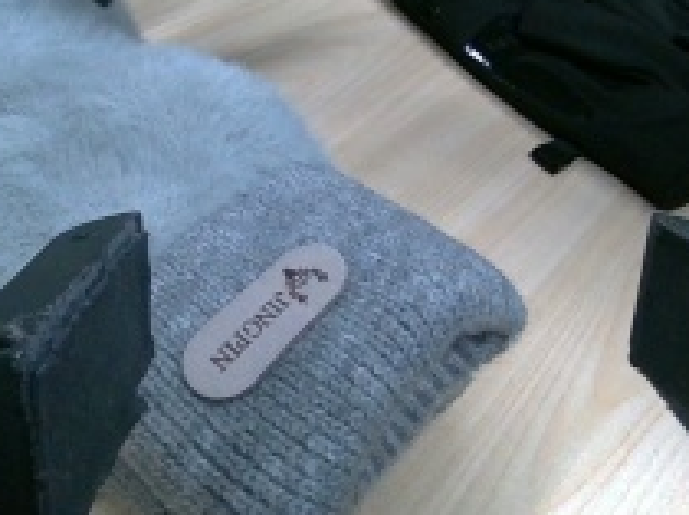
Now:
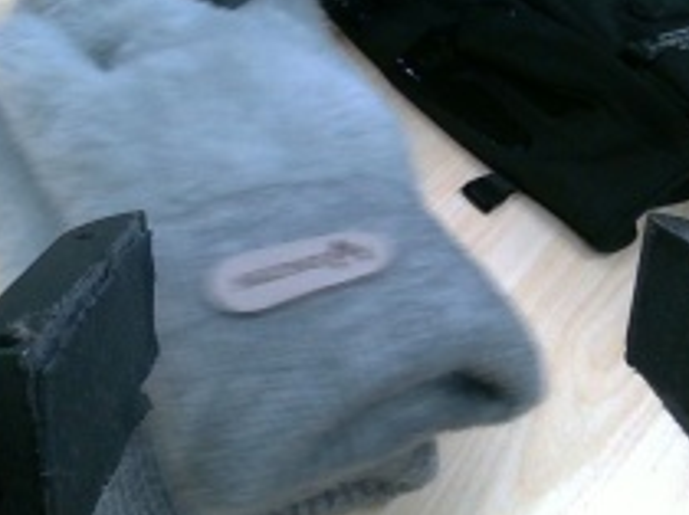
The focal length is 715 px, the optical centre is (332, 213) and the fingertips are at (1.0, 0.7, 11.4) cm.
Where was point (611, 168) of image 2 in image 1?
[668, 136]
